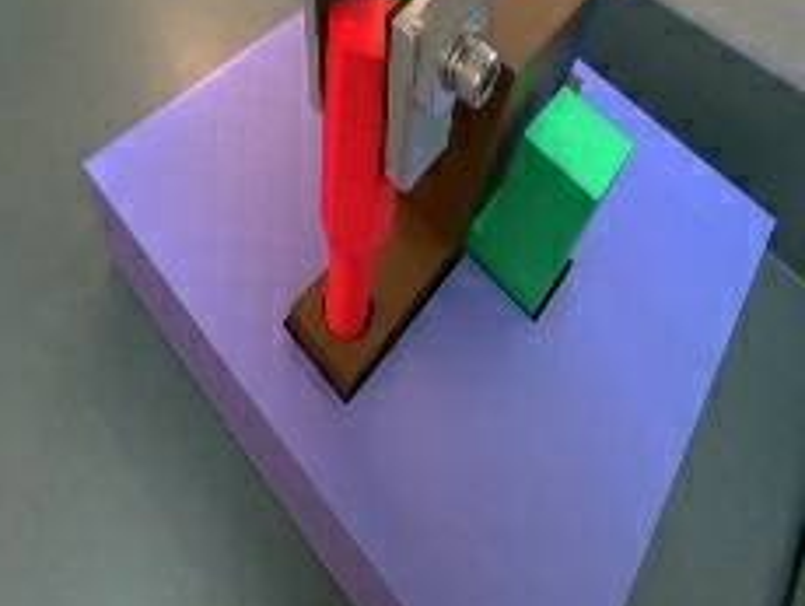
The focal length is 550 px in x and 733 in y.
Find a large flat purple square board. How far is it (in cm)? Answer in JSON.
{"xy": [243, 313], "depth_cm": 20.6}
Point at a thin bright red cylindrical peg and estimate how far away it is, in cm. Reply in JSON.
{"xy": [358, 173], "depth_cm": 14.7}
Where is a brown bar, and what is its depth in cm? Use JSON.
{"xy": [435, 222], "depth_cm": 22.0}
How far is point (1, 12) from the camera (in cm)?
33.7
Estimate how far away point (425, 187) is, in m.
0.215
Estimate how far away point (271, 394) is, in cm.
19.3
